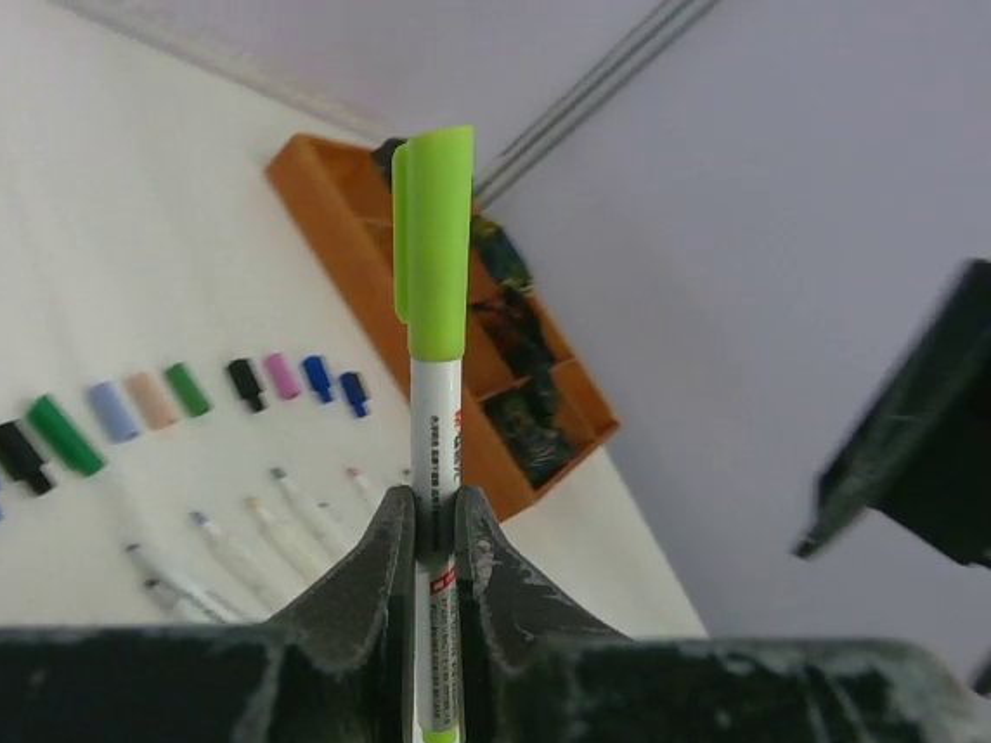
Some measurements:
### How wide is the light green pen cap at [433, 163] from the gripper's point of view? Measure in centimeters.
Roughly 1.4 centimeters.

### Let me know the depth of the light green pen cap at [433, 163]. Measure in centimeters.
It's roughly 11.5 centimeters from the lens.

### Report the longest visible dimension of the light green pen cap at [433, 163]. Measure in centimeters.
About 4.0 centimeters, I think.

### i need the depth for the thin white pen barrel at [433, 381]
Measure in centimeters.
I'd estimate 13.1 centimeters.

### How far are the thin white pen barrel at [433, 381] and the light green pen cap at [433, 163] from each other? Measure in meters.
It comes to 0.040 meters.

